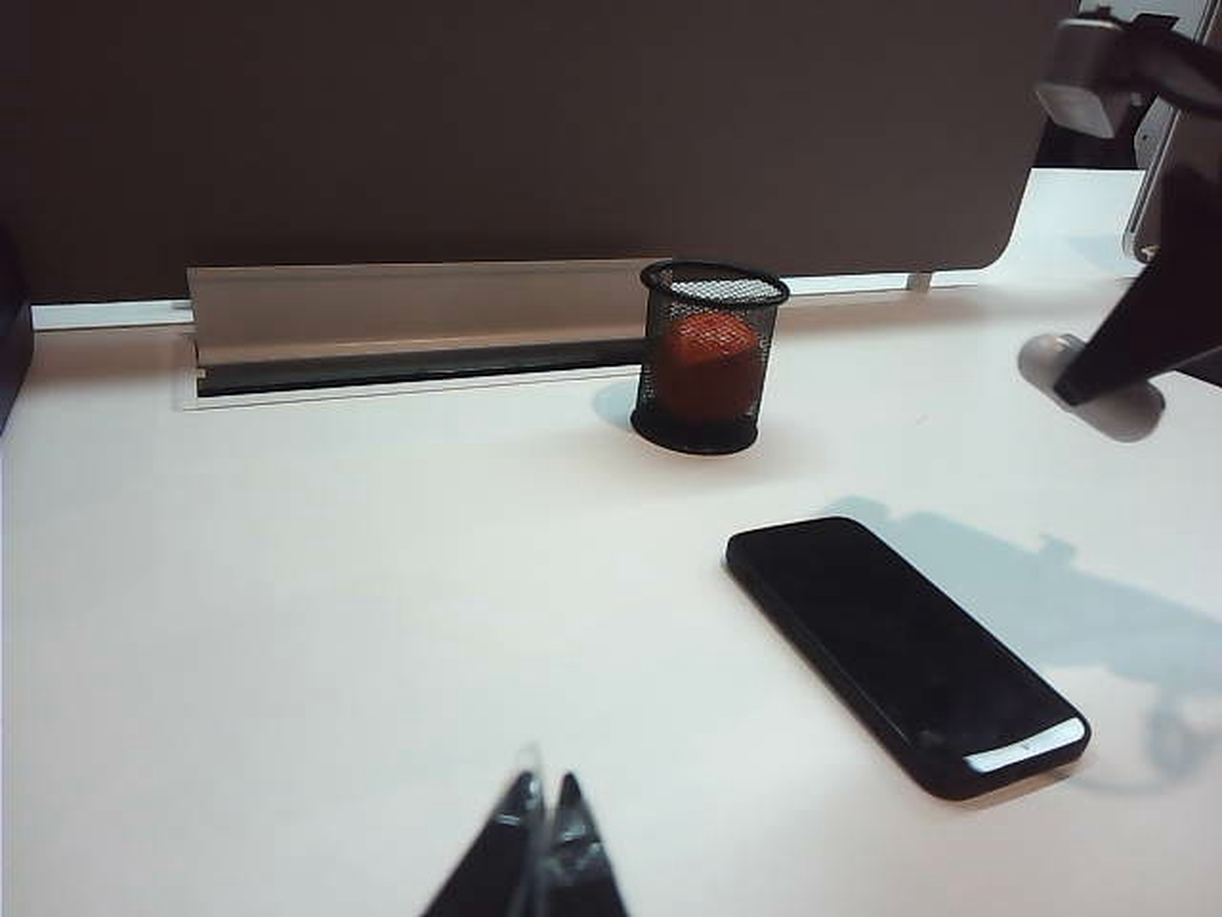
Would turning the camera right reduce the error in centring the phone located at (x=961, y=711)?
Yes.
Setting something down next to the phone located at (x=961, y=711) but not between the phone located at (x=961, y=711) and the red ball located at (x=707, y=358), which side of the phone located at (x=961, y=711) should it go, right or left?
Right.
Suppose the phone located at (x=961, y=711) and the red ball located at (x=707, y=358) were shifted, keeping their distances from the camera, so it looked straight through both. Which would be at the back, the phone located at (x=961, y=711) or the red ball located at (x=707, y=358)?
The red ball.
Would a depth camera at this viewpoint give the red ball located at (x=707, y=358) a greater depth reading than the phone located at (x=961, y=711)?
Yes.
